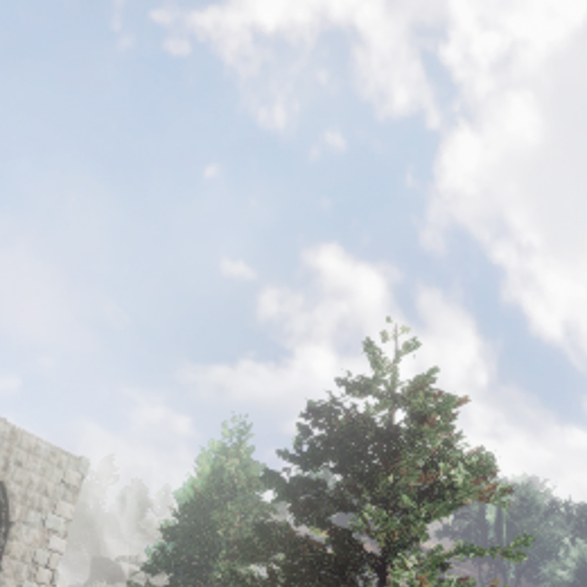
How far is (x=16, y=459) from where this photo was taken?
21.1m

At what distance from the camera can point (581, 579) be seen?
68.5m

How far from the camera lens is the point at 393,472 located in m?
15.8

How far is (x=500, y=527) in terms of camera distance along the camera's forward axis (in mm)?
80131

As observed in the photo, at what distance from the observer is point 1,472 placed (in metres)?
20.6

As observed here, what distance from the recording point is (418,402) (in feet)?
58.0
